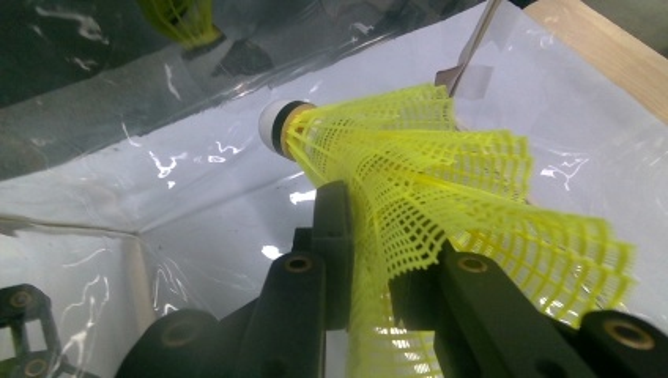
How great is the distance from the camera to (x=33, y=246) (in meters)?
0.218

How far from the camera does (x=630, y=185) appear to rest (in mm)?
237

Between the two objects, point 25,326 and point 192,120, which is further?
point 192,120

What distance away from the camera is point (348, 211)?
9.5 centimetres

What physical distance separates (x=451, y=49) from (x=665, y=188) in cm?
19.1

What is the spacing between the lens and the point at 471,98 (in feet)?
0.877

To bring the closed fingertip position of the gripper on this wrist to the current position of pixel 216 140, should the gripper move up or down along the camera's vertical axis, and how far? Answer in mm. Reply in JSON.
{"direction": "up", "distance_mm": 43}

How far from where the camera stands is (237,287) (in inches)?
8.10

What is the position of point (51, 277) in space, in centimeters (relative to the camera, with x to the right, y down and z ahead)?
(-17.4, 5.5, 20.9)

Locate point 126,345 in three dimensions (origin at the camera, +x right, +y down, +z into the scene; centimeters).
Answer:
(-11.6, 8.8, 19.0)

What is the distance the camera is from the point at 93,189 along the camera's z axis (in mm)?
238

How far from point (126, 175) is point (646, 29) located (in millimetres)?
509

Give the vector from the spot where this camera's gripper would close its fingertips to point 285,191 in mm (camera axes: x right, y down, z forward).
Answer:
(-42, -5, 125)

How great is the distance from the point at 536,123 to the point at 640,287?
0.420 ft

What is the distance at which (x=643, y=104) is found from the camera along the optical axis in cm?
29.7

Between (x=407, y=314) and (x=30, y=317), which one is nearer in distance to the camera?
(x=407, y=314)

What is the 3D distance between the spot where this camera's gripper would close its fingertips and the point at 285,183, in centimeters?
13.5

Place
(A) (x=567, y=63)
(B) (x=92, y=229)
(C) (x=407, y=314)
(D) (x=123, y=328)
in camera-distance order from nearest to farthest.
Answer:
(C) (x=407, y=314) → (D) (x=123, y=328) → (B) (x=92, y=229) → (A) (x=567, y=63)

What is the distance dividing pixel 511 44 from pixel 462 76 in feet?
0.410

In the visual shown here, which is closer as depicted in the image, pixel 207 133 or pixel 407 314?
pixel 407 314

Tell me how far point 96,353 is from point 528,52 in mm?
389

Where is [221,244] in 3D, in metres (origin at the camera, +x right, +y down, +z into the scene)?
(-0.072, 0.036, 0.219)

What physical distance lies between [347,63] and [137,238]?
21.3 centimetres

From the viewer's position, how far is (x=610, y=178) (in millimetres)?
240

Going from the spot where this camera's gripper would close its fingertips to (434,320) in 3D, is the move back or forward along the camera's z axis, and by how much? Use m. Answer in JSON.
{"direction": "back", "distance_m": 0.032}

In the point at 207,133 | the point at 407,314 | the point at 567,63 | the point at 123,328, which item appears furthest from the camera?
the point at 567,63

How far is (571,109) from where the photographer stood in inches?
10.66
